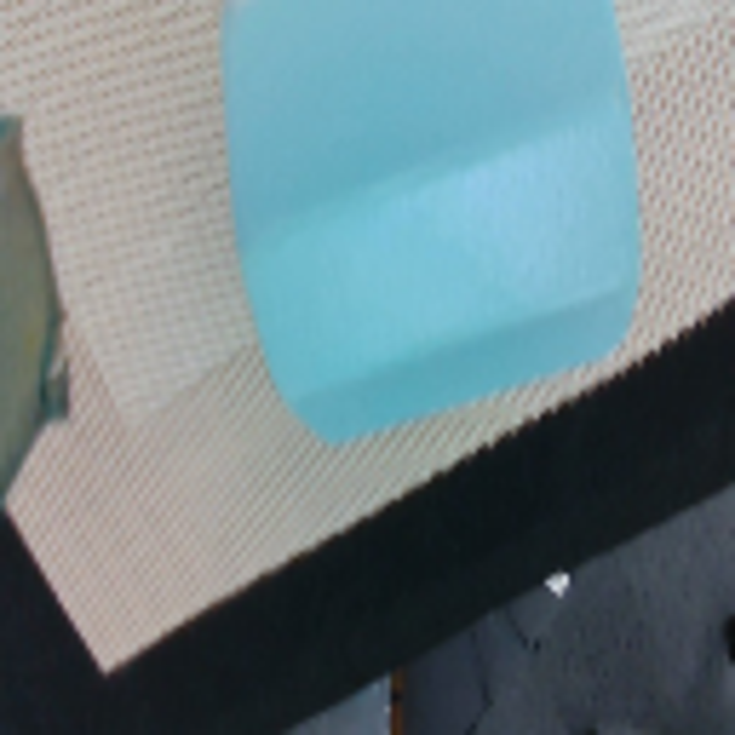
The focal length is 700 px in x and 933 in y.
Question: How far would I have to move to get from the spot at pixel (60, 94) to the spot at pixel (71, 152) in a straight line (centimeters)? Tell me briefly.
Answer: Roughly 0.8 cm in a straight line.

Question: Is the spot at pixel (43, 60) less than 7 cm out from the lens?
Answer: No.

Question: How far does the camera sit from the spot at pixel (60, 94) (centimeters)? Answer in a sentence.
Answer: The depth is 12.4 cm.

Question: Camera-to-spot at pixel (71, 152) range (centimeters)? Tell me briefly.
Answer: 12.7 cm or so.

